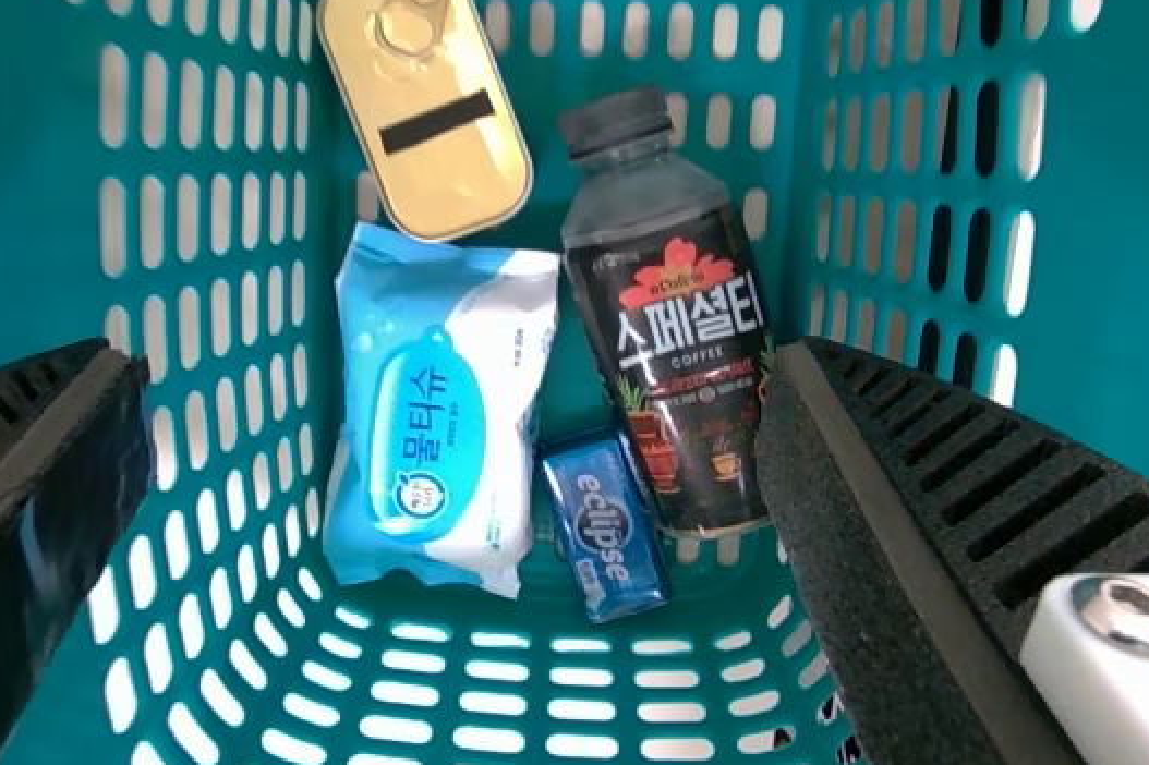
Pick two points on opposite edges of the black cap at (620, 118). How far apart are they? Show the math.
True span ≈ 3.9 cm
Edge pixels: (562, 137), (666, 105)
Apparent span = √((666 − 562)² + (137 − 105)²) = 109 px
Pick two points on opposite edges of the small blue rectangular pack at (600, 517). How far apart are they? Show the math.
True span ≈ 7.7 cm
Edge pixels: (576, 443), (632, 613)
Apparent span = √((632 − 576)² + (613 − 443)²) = 179 px
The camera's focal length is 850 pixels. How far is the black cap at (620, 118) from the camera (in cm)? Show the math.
Depth = focal length × true span ÷ apparent span = 850 × 3.9 ÷ 109 = 30.4 cm
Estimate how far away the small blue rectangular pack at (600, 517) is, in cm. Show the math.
Depth = focal length × true span ÷ apparent span = 850 × 7.7 ÷ 179 = 36.6 cm
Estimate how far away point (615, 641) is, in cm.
35.5
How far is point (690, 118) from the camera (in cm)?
34.9
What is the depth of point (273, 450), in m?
0.324
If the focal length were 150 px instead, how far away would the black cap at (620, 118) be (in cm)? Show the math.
Depth = focal length × true span ÷ apparent span = 150 × 3.9 ÷ 109 = 5.4 cm
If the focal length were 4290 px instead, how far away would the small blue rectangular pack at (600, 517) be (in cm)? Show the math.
Depth = focal length × true span ÷ apparent span = 4290 × 7.7 ÷ 179 = 184.5 cm
